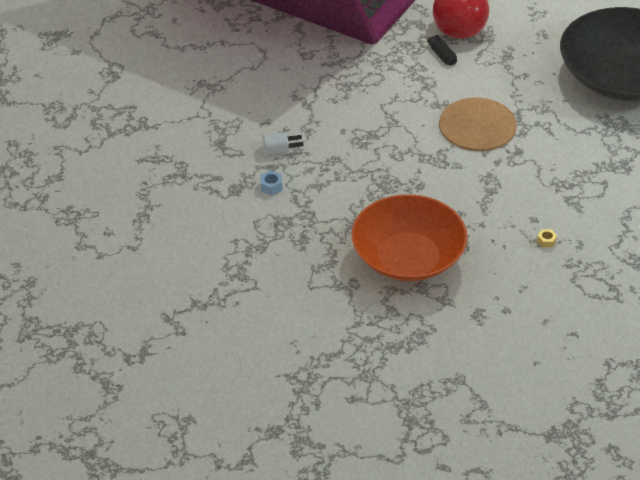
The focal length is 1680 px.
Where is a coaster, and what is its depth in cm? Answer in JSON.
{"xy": [477, 124], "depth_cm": 207.1}
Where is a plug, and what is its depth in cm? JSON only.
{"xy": [279, 143], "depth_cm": 202.7}
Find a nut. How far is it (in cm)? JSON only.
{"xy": [547, 234], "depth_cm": 193.6}
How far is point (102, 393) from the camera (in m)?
1.783
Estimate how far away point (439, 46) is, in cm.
216.1
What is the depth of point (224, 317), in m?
1.857
